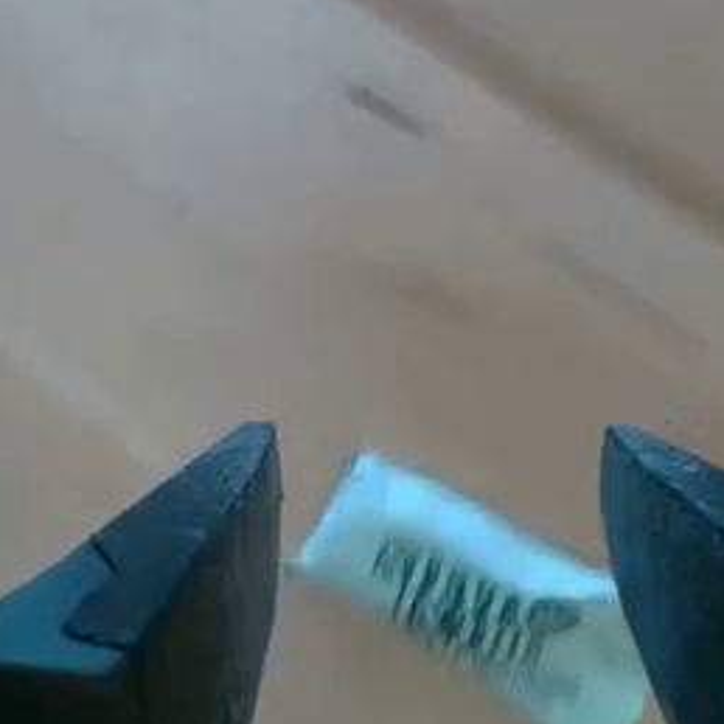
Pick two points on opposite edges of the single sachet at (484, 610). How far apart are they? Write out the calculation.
Actual size: about 2.5 cm
Endpoints: (455, 662), (529, 536)
Size in the image = sqrt((529 - 455)^2 + (662 - 536)^2) = 146 px
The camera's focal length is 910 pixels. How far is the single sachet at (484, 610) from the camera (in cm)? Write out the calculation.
Depth = focal length * actual size / size in the image = 910 * 2.5 / 146 = 15.6 cm
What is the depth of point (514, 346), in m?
0.15
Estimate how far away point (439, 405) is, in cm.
15.1
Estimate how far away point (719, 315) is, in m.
0.14
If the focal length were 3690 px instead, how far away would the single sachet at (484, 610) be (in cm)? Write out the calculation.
Depth = focal length * actual size / size in the image = 3690 * 2.5 / 146 = 63.2 cm
